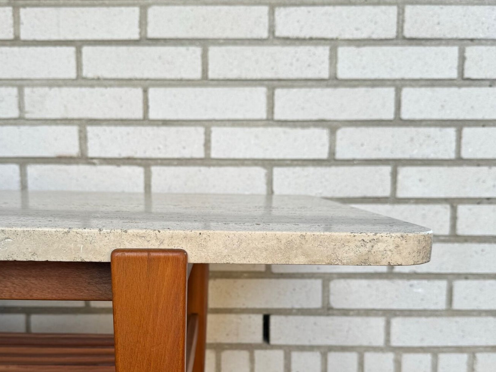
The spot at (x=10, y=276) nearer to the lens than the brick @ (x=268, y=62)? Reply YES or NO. YES
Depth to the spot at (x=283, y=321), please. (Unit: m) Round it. About 1.65 m
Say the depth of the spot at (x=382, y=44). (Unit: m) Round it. About 1.58 m
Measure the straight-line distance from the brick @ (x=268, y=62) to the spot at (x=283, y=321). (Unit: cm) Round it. About 53 cm
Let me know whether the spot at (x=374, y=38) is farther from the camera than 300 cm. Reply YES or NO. NO
